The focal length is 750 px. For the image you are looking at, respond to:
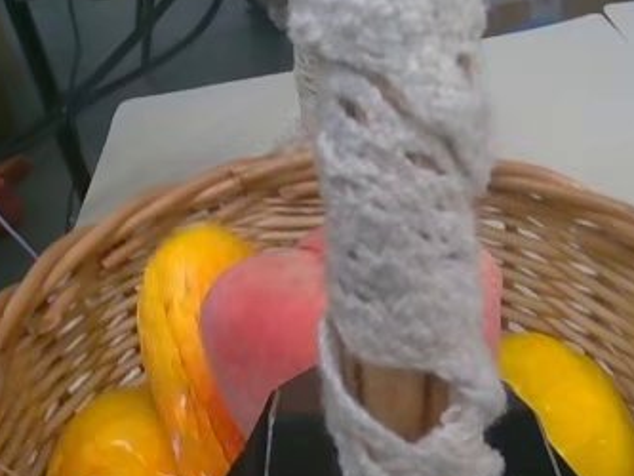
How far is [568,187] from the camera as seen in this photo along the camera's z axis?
223 millimetres

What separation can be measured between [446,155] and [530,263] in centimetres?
20.2

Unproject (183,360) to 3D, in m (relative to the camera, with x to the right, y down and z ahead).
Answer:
(-0.036, 0.033, 0.201)

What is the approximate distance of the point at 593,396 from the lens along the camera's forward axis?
22.1 cm

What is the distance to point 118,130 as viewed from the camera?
1.771 feet

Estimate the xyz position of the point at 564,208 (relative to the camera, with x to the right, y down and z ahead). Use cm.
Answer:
(7.4, -0.9, 22.6)

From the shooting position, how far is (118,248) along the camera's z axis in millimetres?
240

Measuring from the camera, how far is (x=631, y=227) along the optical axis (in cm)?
21.0

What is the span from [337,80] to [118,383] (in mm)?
203

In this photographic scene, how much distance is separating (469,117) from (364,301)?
1.6 cm

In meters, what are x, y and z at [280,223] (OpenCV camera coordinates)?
(-0.012, -0.004, 0.257)

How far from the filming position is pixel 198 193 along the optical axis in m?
0.247

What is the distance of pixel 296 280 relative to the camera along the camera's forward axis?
155 millimetres

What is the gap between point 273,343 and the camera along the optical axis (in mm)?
149

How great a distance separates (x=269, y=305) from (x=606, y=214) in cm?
11.3

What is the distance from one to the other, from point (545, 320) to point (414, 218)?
0.216 meters

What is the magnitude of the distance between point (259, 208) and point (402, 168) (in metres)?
0.199

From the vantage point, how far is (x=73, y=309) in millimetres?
233
